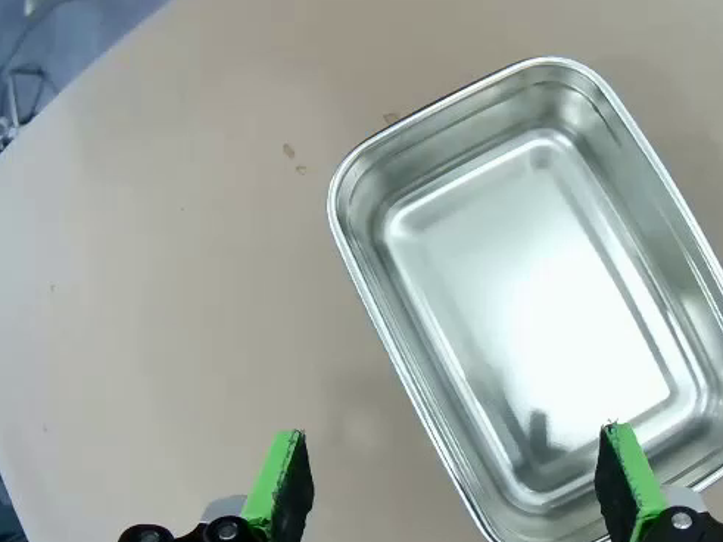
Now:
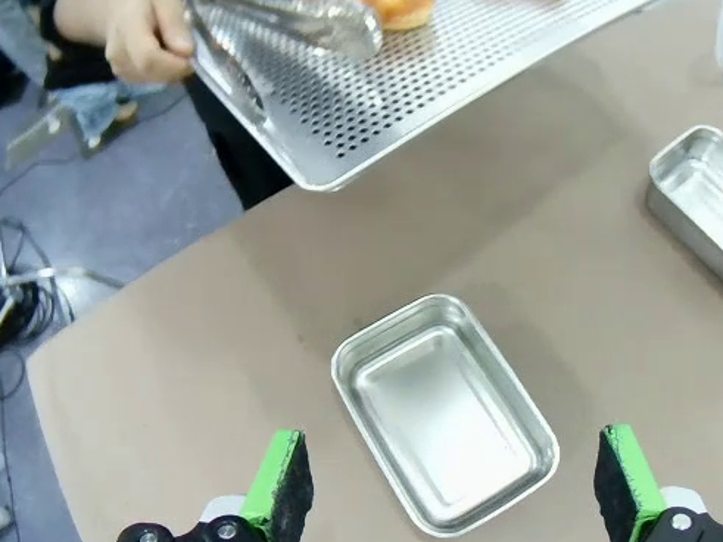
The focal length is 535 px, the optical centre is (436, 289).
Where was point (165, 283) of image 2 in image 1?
[98, 85]
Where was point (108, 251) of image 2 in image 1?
hidden
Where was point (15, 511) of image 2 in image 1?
hidden
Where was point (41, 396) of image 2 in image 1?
out of view
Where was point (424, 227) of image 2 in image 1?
out of view
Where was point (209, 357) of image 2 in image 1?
[146, 191]
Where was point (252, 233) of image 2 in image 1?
out of view
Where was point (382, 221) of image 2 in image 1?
out of view
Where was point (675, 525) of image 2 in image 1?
on the gripper
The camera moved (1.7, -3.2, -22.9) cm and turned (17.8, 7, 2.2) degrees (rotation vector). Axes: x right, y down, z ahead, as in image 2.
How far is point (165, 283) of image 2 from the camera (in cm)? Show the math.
In image 1: (98, 85)
Lens distortion: too large to triangulate
Depth ≈ 52.8 cm
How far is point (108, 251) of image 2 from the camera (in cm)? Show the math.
In image 1: hidden, so can't triangulate
Depth ≈ 154.7 cm
